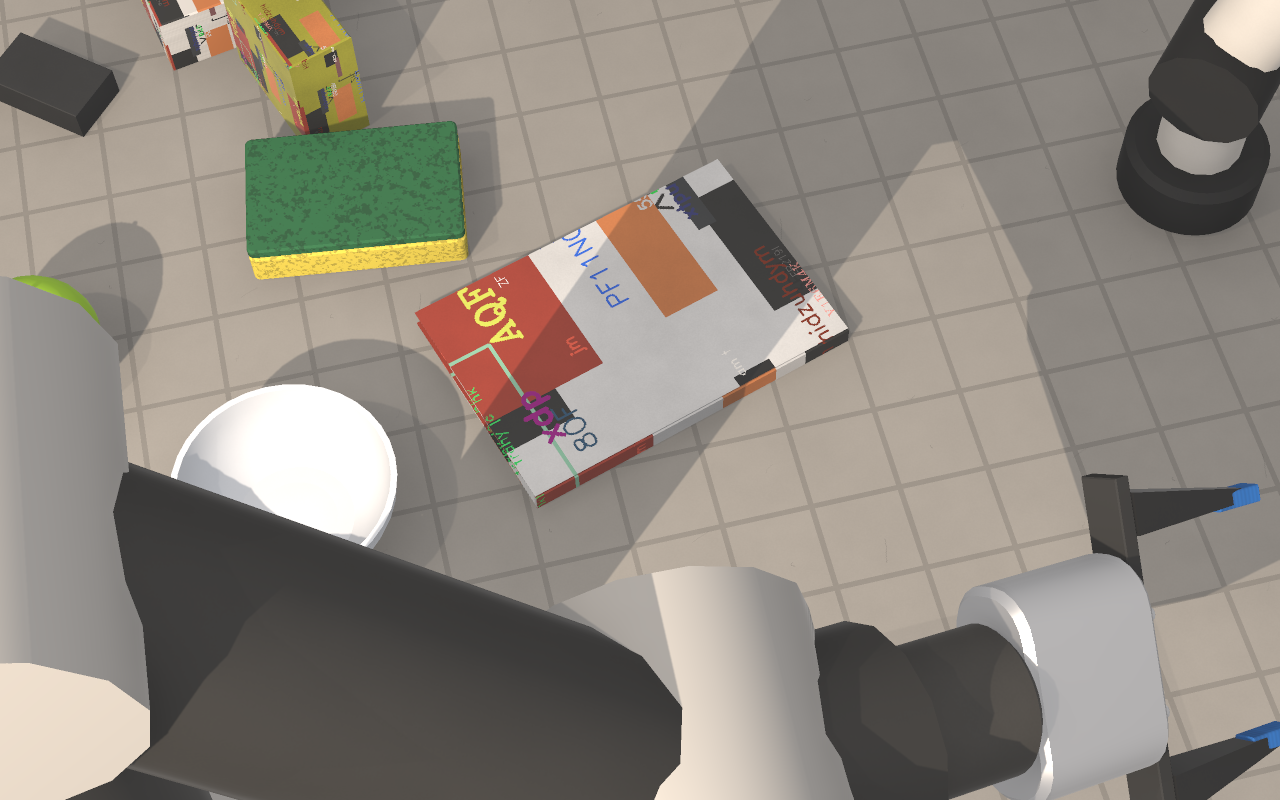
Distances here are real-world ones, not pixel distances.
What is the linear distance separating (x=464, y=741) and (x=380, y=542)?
43.9cm

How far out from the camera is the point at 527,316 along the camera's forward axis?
1.070m

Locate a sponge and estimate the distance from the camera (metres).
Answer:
(355, 200), 1.087 metres

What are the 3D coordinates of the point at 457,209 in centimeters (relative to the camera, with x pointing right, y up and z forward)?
(-9.1, 9.5, 108.3)

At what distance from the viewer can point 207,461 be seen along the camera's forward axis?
101.7 cm

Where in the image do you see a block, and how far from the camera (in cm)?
(55,84), 113.8 cm

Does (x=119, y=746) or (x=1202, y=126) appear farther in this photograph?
(x=1202, y=126)

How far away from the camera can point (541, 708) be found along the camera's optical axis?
60.2 cm

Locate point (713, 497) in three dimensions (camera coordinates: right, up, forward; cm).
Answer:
(3.5, -4.6, 103.0)

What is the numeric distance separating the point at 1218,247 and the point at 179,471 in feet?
1.722

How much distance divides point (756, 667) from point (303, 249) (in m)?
0.500

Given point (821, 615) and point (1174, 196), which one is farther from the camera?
point (1174, 196)

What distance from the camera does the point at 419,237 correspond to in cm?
107.6

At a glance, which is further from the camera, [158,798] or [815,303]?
[815,303]

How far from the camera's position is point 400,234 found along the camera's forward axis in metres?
1.076

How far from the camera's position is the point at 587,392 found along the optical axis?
1.047 m

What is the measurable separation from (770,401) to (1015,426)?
0.119m

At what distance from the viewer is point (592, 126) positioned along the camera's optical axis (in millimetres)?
1140

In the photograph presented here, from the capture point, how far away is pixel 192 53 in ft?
3.801
